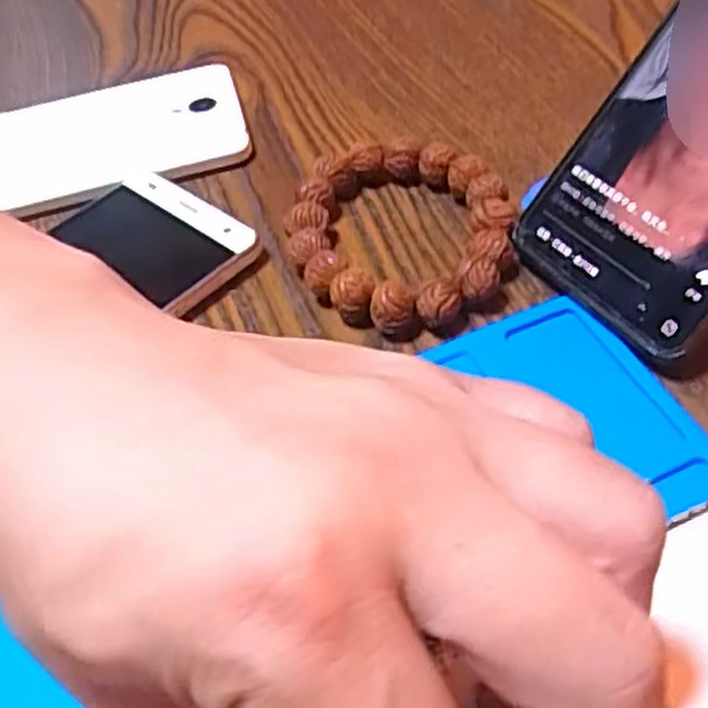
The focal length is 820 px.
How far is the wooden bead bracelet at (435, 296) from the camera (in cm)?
28.6
